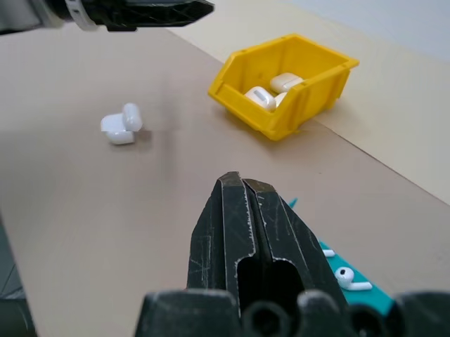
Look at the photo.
<question>Which half of the photo would you search to find the earbud at pixel 344,274, left or right?</question>
<answer>right</answer>
<question>Which vertical edge of the picture, left or right, is nearest to the earbud at pixel 344,274?</question>
<answer>right</answer>
